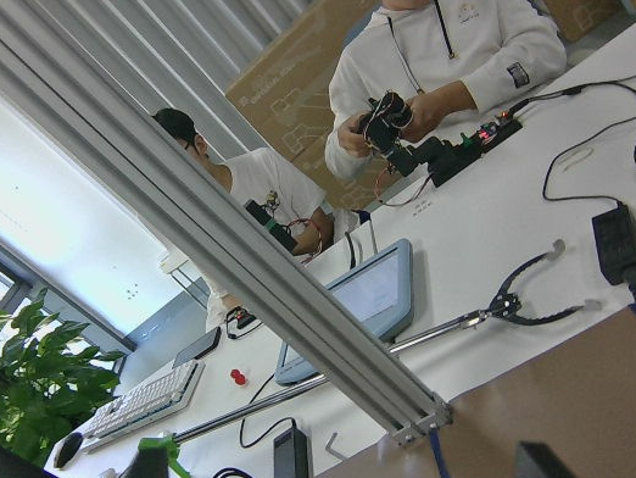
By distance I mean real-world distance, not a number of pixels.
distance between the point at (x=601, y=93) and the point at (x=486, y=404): 66.5 cm.
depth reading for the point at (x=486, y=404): 59.0 cm.
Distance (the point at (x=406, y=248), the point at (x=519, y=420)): 48.1 cm.
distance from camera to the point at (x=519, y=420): 55.2 cm.
